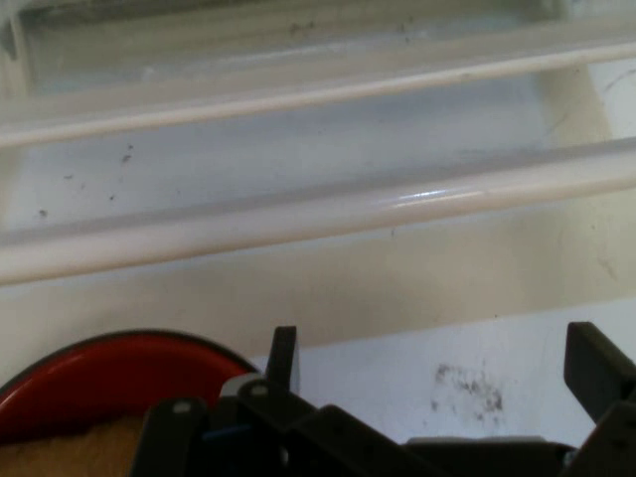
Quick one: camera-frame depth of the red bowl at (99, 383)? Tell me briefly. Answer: The red bowl at (99, 383) sits about 26.3 centimeters away.
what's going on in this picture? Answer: a black gripper is held over a white and cream surface with dark specks, with two pale bars running across it and a round red object with something brown in it at the lower left.
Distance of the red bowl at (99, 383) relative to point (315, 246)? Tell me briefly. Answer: About 13.7 centimeters, straight-line.
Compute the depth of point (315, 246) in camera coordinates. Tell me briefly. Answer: It's about 34.6 centimeters away.
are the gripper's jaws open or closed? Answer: open
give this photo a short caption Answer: gripper over a stained white surface
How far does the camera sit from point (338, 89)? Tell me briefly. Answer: Somewhere near 21.3 centimeters.
